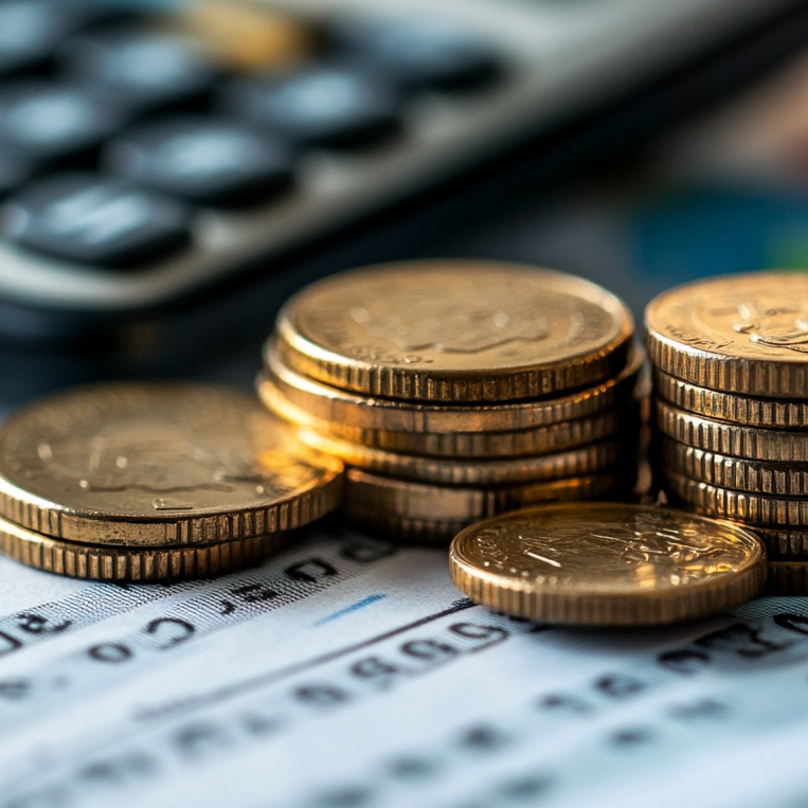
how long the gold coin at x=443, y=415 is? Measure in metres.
Best guess, 0.023 metres.
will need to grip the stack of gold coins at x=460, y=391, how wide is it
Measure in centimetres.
roughly 2.4 centimetres
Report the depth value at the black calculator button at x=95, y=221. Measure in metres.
It's about 0.204 metres away.
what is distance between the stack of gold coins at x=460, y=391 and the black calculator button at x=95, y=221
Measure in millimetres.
Roughly 39 millimetres.
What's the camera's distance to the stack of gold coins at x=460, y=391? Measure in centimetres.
Maybe 17.7 centimetres.
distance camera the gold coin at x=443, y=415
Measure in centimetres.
Looks like 17.8 centimetres.
